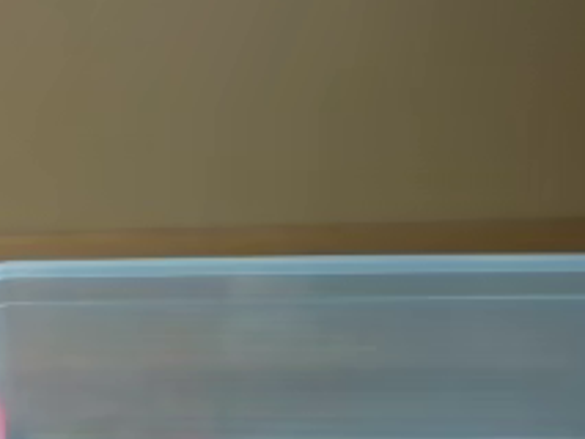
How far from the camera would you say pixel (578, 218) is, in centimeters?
65.6
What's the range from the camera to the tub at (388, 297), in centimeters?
34.9
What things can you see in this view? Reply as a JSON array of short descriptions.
["translucent bluish-grey container-like object with a pale blue rim", "plain brownish surface", "darker orange-brown strip", "small bit of pink at the left edge"]
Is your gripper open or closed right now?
I can't tell, because no gripper fingers are clearly visible in this view.
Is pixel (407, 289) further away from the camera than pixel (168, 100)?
nope
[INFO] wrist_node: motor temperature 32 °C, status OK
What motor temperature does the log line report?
32 °C
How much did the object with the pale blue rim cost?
I can't tell its price from a photo.
